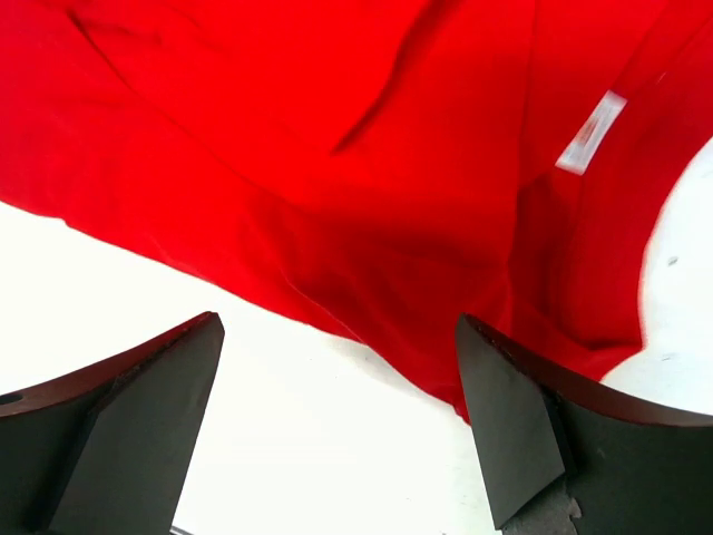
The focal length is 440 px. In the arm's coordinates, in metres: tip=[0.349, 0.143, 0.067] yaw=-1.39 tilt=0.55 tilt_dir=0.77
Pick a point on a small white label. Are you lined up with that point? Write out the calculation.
Small white label: at (577, 155)
Going straight down, the gripper lands at: (383, 260)
Error right in the picture ≈ 0.071 m
Error up in the picture ≈ 0.052 m
Picture right, in the arm's axes = (cos(yaw), sin(yaw)) = (cos(-1.39), sin(-1.39)) = (0.180, -0.984)
Picture up, in the arm's axes = (-sin(yaw), cos(yaw)) = (0.984, 0.180)
Move = error right * picture right + error up * picture up = 0.071 * (0.180, -0.984) + 0.052 * (0.984, 0.180) = (0.064, -0.061) m
Goal = tip + move = (0.349, 0.143) + (0.064, -0.061) = (0.413, 0.082) m
Distance to move = sqrt(0.064^2 + (-0.061)^2) = 0.088 m
Lined up (within 0.02 m)? 0.088 >= 0.02, so no
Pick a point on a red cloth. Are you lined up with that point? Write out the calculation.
Red cloth: at (342, 161)
Going straight down, the gripper lands at: (383, 260)
Error right in the picture ≈ -0.018 m
Error up in the picture ≈ 0.045 m
Picture right, in the arm's axes = (cos(yaw), sin(yaw)) = (cos(-1.39), sin(-1.39)) = (0.180, -0.984)
Picture up, in the arm's axes = (-sin(yaw), cos(yaw)) = (0.984, 0.180)
Move = error right * picture right + error up * picture up = -0.018 * (0.180, -0.984) + 0.045 * (0.984, 0.180) = (0.041, 0.026) m
Goal = tip + move = (0.349, 0.143) + (0.041, 0.026) = (0.390, 0.169) m
Distance to move = sqrt(0.041^2 + 0.026^2) = 0.049 m
Lined up (within 0.02 m)? 0.049 >= 0.02, so no
